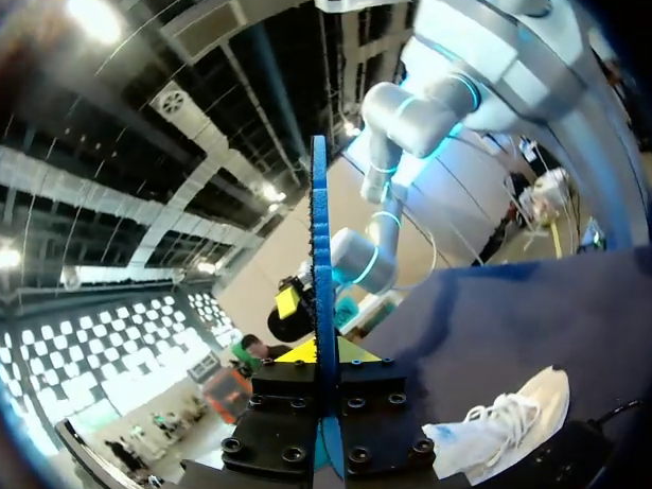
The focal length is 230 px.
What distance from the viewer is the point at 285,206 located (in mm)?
7396

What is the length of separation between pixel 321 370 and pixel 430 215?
2325mm

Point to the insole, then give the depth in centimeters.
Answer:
(323,280), 8.5 centimeters

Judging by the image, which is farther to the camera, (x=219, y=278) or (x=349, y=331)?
(x=219, y=278)

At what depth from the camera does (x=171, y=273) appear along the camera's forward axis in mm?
5909

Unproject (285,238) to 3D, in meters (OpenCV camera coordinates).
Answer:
(-0.445, -0.071, 2.453)

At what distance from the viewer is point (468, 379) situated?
30.8 cm

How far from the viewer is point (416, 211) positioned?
2.13 meters

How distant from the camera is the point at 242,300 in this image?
2.57m

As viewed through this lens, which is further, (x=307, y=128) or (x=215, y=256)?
(x=215, y=256)

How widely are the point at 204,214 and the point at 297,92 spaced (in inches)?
151.34

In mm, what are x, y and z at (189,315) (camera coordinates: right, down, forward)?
(-4684, 2378, 6350)

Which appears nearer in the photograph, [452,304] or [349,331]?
[452,304]

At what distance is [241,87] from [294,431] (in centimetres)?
513.9

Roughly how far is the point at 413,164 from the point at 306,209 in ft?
3.91

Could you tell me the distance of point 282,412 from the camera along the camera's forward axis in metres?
0.06

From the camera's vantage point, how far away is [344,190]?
2.26 metres

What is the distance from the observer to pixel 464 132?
2182 mm

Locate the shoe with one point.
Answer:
[500, 421]
